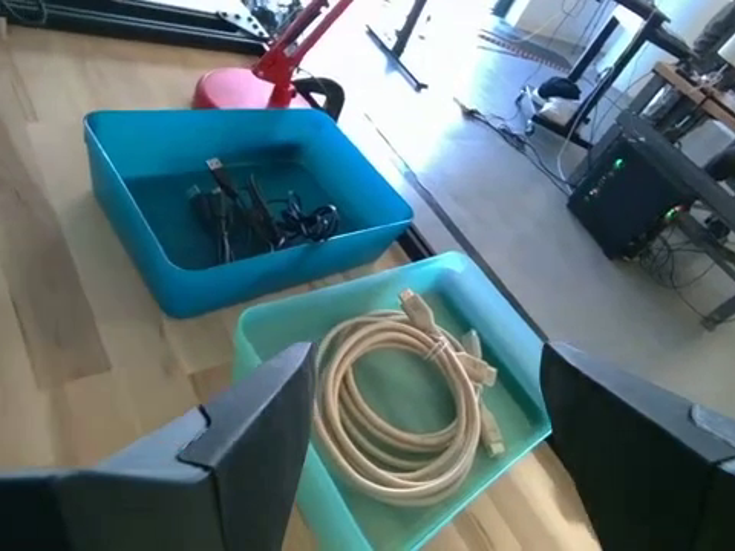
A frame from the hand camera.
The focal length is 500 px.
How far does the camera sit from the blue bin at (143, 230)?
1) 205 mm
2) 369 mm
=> 2
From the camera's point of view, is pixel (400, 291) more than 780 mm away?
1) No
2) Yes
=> 1
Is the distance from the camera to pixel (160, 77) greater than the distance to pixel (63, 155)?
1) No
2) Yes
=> 2
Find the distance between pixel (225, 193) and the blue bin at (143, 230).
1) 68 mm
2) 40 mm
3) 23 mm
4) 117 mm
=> 4
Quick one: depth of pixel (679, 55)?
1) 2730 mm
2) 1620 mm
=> 1
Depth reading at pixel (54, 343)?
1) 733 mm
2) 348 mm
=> 2
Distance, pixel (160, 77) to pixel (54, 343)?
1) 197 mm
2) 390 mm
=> 2
